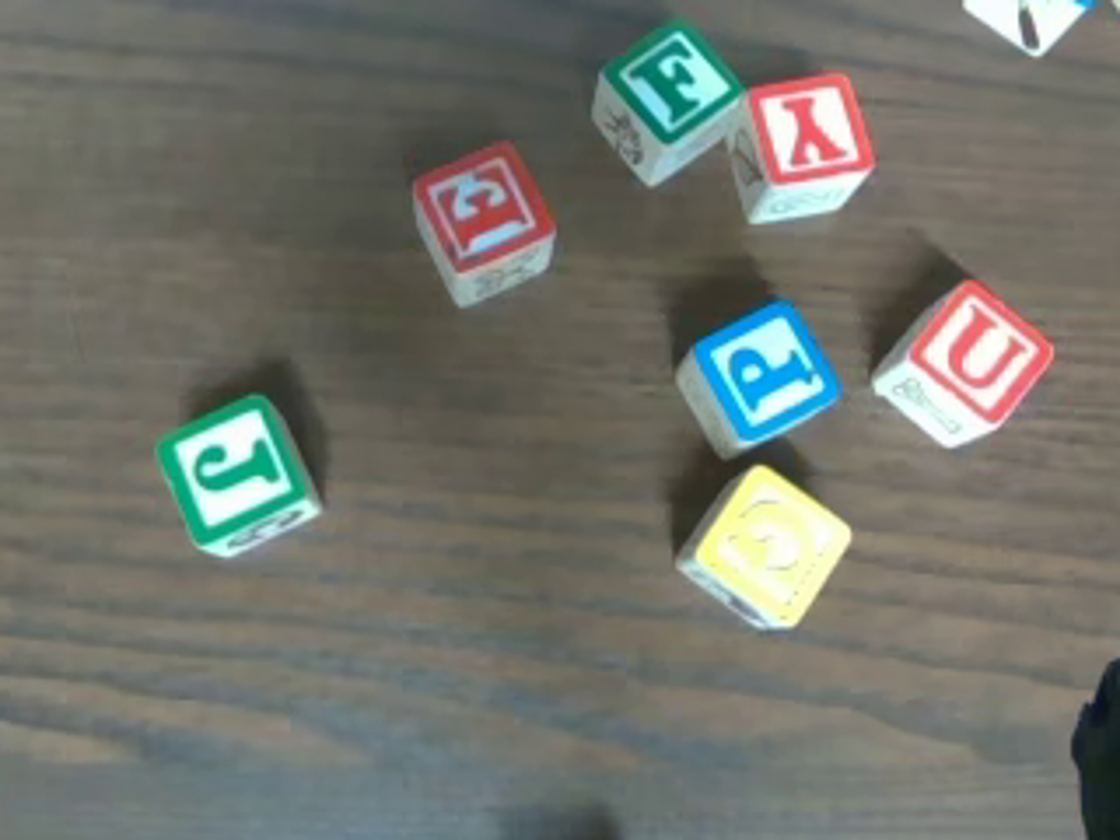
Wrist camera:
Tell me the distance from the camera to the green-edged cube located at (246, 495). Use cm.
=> 28.2cm
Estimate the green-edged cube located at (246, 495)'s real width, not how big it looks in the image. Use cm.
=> 3.1cm
